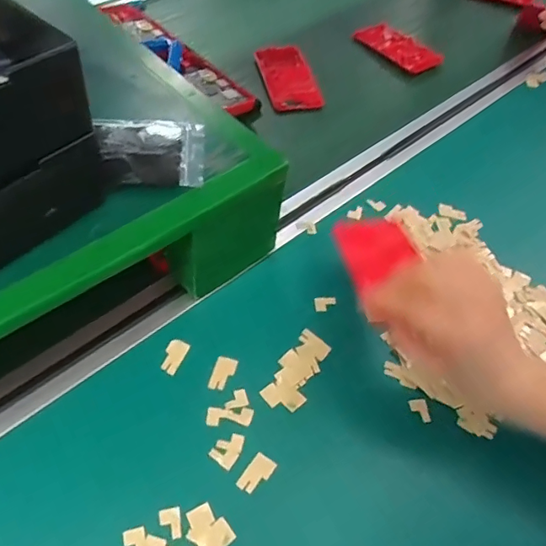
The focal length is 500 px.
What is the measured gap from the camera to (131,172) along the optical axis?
34.9cm

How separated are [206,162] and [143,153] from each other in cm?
4.5

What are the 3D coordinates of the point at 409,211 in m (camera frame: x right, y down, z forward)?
(0.137, -0.062, 0.508)

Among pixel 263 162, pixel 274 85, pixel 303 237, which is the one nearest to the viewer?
pixel 263 162

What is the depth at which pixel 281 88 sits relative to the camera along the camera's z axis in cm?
59.7

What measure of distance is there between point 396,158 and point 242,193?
0.263 metres

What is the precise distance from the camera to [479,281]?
33.5 cm

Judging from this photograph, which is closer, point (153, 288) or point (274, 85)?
point (153, 288)

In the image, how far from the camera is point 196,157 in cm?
36.8

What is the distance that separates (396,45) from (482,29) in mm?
197

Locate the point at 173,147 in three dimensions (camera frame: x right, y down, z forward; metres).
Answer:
(-0.073, -0.092, 0.363)

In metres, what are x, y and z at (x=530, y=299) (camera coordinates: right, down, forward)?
(0.231, 0.024, 0.456)

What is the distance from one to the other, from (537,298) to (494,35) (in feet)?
1.724

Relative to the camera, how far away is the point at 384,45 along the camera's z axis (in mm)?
696

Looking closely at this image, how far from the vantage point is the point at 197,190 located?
13.78 inches

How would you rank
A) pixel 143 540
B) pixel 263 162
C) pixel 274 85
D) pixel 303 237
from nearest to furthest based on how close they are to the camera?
pixel 143 540
pixel 263 162
pixel 303 237
pixel 274 85

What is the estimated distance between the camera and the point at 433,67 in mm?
682

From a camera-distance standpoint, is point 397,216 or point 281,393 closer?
point 281,393

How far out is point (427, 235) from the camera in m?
0.491

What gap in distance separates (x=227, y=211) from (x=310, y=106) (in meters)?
0.296

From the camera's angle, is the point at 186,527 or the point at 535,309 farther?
the point at 535,309

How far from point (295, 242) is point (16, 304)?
260 millimetres

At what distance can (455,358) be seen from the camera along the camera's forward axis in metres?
0.325
